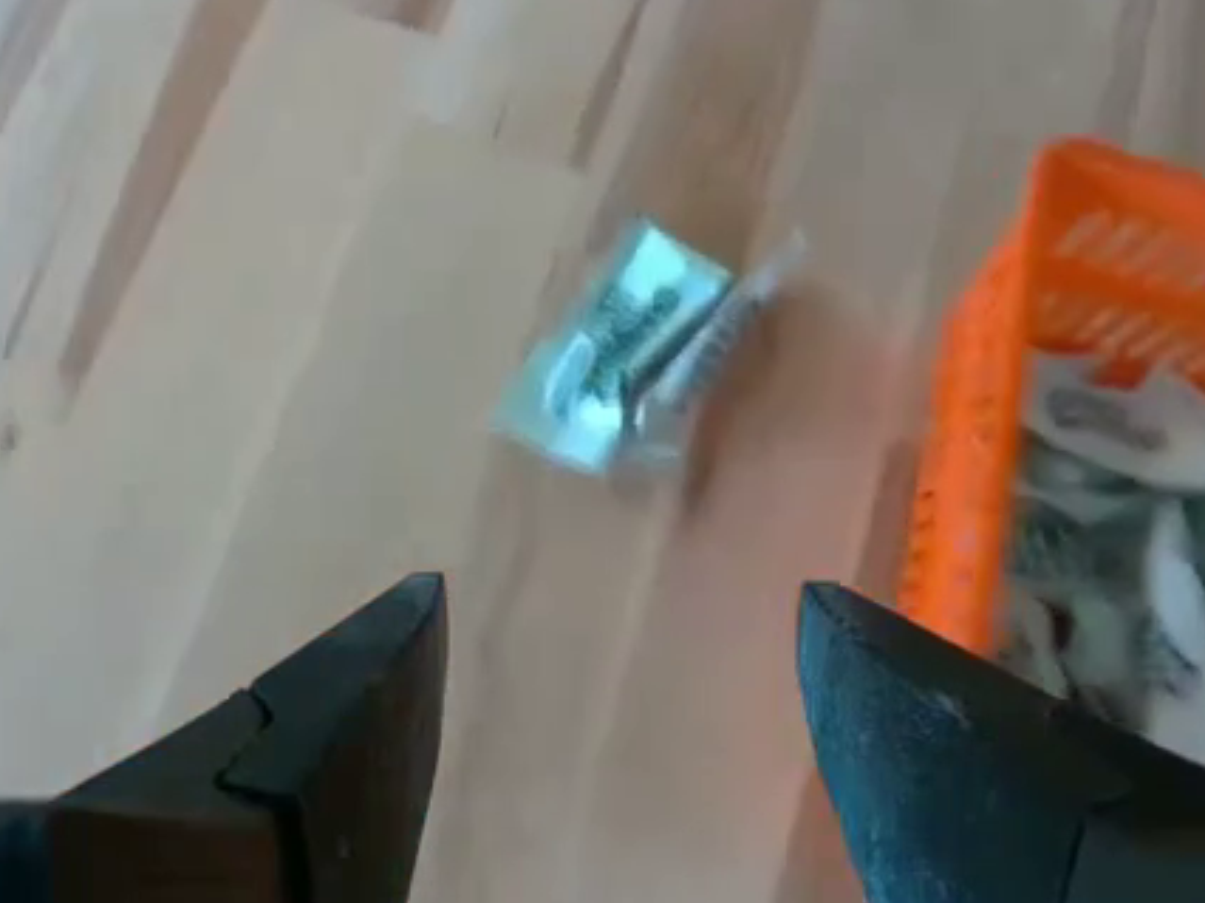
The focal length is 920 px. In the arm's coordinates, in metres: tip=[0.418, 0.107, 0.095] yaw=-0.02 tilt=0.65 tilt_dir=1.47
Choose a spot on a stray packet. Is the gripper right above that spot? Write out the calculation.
Stray packet: pixel (629, 346)
Where the gripper would land: (575, 684)
Gap right in the picture ≈ 0.012 m
Gap up in the picture ≈ 0.075 m
Picture right, in the arm's axes = (cos(yaw), sin(yaw)) = (cos(-0.02), sin(-0.02)) = (1.000, -0.020)
Picture up, in the arm's axes = (-sin(yaw), cos(yaw)) = (0.020, 1.000)
Move = gap right × picture right + gap up × picture up = 0.012 × (1.000, -0.020) + 0.075 × (0.020, 1.000) = (0.013, 0.075) m
Target = tip + move = (0.418, 0.107) + (0.013, 0.075) = (0.431, 0.182) m
Length of the move = √(0.013² + 0.075²) = 0.076 m
Lined up (within 0.02 m)? 0.076 ≥ 0.02, so no
